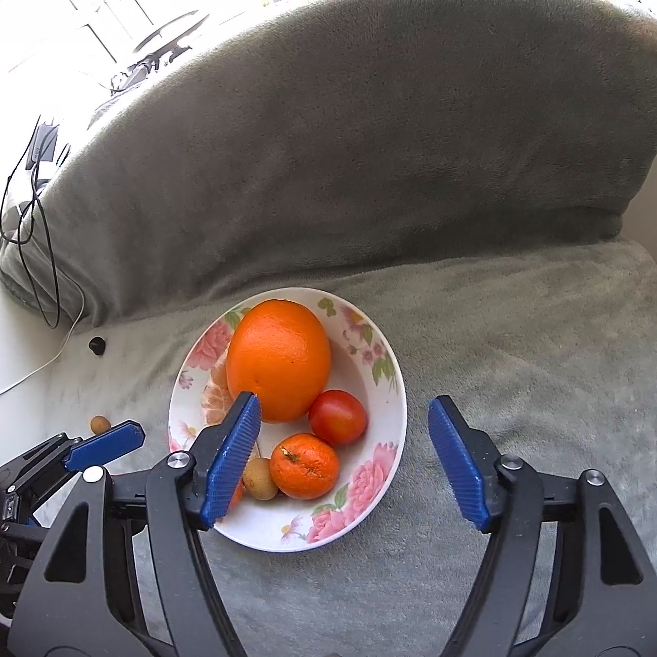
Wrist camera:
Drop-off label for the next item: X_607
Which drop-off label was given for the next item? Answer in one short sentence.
The next item's drop-off label is X_607.
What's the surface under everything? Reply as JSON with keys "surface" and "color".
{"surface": "soft fabric or blanket", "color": "grey"}
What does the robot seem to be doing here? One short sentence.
It seems to be picking up or placing fruit at a floral plate.
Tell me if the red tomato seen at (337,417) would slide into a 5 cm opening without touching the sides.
Yes.
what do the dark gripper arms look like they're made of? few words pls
Dark, rigid plastic
